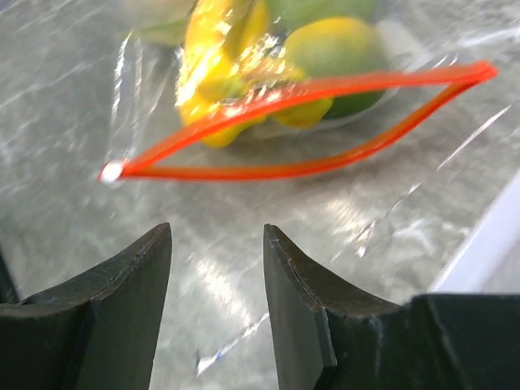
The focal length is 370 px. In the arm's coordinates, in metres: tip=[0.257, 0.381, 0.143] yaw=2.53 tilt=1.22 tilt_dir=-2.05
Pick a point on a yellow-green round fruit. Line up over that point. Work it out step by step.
Yellow-green round fruit: at (331, 46)
Spot straight below the gripper: (285, 268)
Error right in the picture ≈ 0.051 m
Error up in the picture ≈ 0.119 m
Picture right, in the arm's axes = (cos(yaw), sin(yaw)) = (cos(2.53), sin(2.53)) = (-0.819, 0.574)
Picture up, in the arm's axes = (-sin(yaw), cos(yaw)) = (-0.574, -0.819)
Move = error right × picture right + error up × picture up = 0.051 × (-0.819, 0.574) + 0.119 × (-0.574, -0.819) = (-0.110, -0.068) m
Goal = tip + move = (0.257, 0.381) + (-0.110, -0.068) = (0.147, 0.313) m
Distance to move = √((-0.110)² + (-0.068)²) = 0.129 m
Lined up before moving (within 0.02 m)? 0.129 ≥ 0.02, so no
